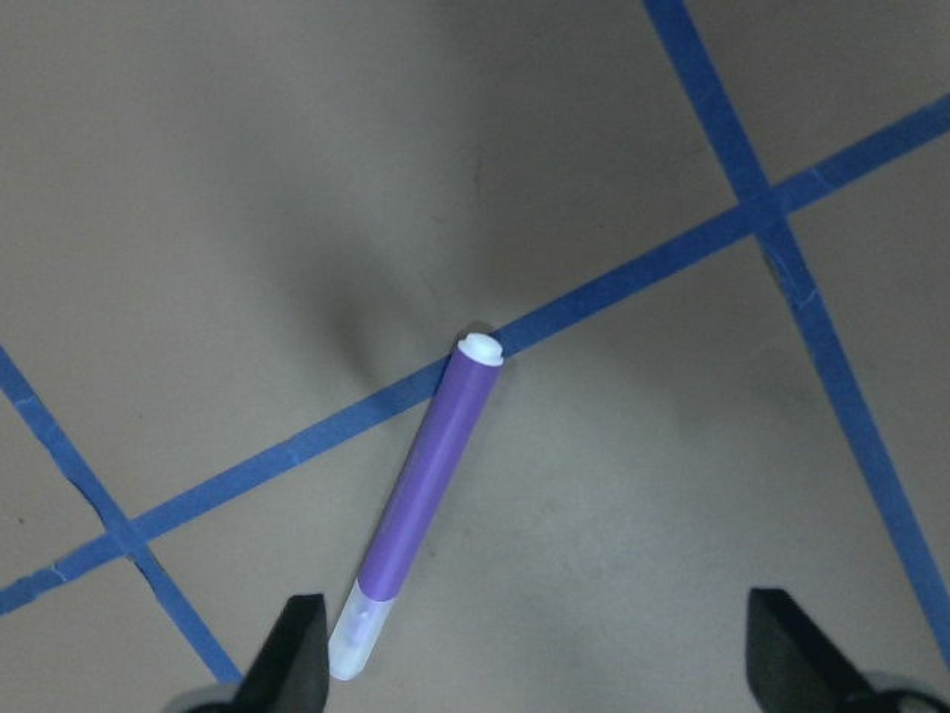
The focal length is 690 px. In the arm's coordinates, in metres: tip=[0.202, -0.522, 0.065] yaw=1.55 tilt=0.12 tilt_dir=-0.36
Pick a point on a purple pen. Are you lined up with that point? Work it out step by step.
Purple pen: pixel (477, 360)
Where the gripper would land: (525, 479)
Gap right in the image ≈ -0.014 m
Gap up in the image ≈ 0.045 m
Image right, in the arm's axes = (cos(yaw), sin(yaw)) = (cos(1.55), sin(1.55)) = (0.021, 1.000)
Image up, in the arm's axes = (-sin(yaw), cos(yaw)) = (-1.000, 0.021)
Move = gap right × image right + gap up × image up = -0.014 × (0.021, 1.000) + 0.045 × (-1.000, 0.021) = (-0.045, -0.013) m
New position = tip + move = (0.202, -0.522) + (-0.045, -0.013) = (0.157, -0.535) m
Length of the move = √((-0.045)² + (-0.013)²) = 0.047 m
Lined up (within 0.02 m)? 0.047 ≥ 0.02, so no
